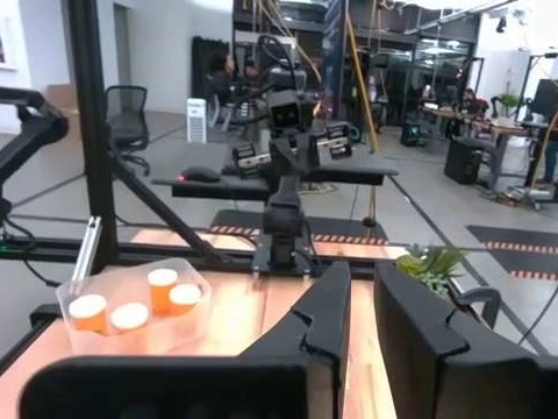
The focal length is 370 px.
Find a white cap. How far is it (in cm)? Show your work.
Pixel: (85, 307)
Edges: (69, 306), (105, 306)
Size in pixels = 105 - 69 = 36 px
Physical size ≈ 4.8 cm
Depth = focal length × physical size / size in pixels = 370 × 4.8 / 36 = 49.3 cm
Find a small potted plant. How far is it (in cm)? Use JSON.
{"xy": [429, 262], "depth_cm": 76.3}
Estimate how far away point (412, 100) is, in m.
5.880
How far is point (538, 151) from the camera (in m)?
4.416
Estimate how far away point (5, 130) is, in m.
4.420
